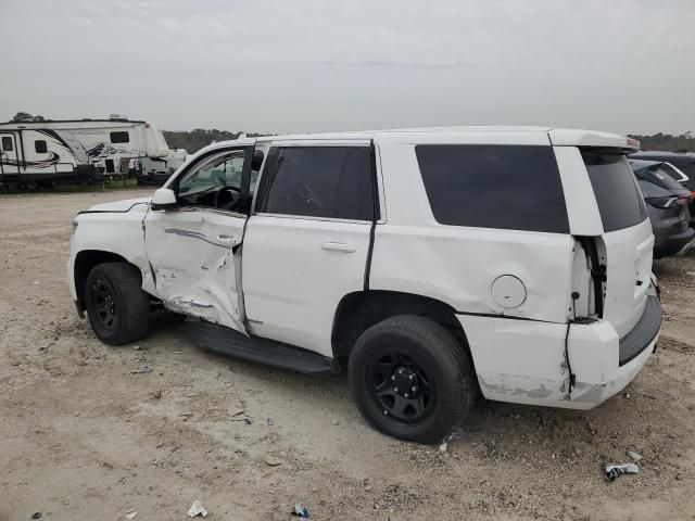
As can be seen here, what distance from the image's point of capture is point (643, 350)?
11.0ft

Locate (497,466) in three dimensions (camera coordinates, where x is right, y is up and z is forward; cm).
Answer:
(88, -120, 337)

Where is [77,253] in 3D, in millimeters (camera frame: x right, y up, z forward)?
(-2540, 66, 5449)

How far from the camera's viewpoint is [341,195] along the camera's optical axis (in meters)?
3.82

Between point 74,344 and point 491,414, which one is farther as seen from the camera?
point 74,344

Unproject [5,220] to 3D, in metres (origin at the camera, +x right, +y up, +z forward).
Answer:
(-9.10, 1.06, 15.42)

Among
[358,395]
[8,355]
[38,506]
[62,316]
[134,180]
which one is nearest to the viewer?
[38,506]

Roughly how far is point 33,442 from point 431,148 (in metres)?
3.11

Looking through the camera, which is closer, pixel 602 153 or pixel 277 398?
pixel 602 153

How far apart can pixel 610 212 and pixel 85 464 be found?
3.36 m

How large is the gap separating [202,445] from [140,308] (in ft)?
6.56

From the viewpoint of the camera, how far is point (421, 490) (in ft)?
10.3

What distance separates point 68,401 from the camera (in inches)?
168

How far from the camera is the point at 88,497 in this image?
311 cm

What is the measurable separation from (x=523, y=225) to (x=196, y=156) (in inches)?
112

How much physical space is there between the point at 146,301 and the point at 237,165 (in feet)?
5.07

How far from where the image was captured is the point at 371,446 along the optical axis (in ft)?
11.8

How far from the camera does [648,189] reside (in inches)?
311

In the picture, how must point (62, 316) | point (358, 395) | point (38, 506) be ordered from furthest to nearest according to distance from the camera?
1. point (62, 316)
2. point (358, 395)
3. point (38, 506)

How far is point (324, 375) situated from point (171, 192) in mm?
1935

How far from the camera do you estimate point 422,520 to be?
9.53 ft

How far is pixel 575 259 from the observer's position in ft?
9.87

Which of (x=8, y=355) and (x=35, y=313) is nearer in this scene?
(x=8, y=355)
